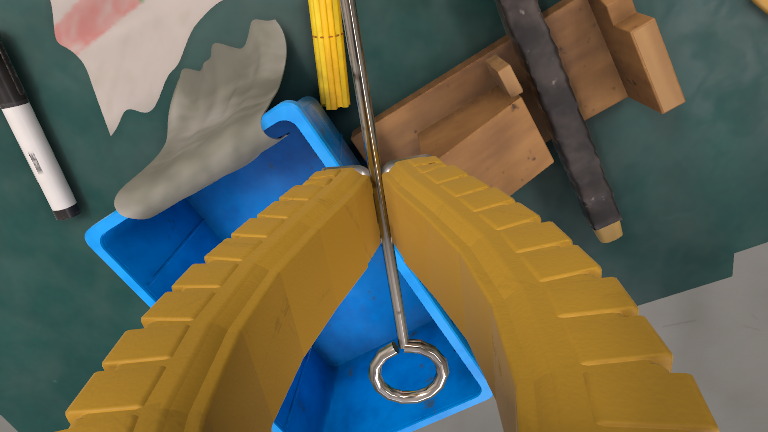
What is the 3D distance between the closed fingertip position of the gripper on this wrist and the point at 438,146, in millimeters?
133

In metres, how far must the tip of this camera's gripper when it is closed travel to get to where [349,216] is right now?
0.027

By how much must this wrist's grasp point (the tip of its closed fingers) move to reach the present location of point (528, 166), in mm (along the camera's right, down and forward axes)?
(86, -25, 125)

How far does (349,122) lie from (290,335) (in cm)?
25.9

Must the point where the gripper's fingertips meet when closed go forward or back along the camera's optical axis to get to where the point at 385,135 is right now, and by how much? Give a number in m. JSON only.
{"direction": "forward", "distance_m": 0.172}

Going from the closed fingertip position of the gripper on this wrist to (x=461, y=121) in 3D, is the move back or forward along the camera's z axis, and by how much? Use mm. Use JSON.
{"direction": "forward", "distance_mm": 137}

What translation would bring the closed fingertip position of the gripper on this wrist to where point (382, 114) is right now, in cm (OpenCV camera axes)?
(0.0, -6.6, 17.8)

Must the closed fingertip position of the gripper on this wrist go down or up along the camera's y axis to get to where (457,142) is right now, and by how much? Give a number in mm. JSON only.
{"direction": "up", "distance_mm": 37}

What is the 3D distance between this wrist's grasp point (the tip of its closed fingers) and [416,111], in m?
0.179

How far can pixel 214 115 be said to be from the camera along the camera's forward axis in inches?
12.53

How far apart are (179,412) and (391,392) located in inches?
5.24

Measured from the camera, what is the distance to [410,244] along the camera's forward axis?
0.144 m

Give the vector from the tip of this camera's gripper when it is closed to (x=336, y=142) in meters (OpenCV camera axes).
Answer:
(-0.030, -0.043, 0.157)

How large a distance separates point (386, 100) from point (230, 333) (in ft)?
0.911

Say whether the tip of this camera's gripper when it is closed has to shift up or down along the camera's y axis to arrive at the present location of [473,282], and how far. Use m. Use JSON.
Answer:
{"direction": "down", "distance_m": 0.018}

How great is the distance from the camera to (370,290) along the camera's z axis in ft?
1.360

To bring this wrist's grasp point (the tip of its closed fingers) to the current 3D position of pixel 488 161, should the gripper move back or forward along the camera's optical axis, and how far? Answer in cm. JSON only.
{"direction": "forward", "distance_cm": 11.7}

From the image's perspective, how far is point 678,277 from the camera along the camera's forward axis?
410 millimetres

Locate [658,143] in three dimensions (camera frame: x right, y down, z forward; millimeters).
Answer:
(199, -53, 361)

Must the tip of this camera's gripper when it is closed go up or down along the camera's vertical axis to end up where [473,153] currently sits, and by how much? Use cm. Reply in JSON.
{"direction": "up", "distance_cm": 3.1}
